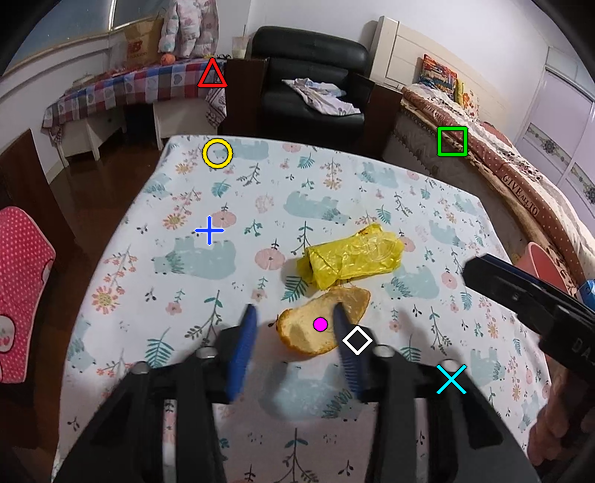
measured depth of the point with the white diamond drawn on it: 3.4 inches
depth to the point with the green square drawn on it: 27.0 inches
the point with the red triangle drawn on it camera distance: 31.0 inches
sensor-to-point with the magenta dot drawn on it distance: 5.3 inches
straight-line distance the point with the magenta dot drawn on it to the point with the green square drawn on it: 37.7 inches
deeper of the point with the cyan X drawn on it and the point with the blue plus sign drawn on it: the point with the blue plus sign drawn on it
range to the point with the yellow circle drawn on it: 9.8 inches
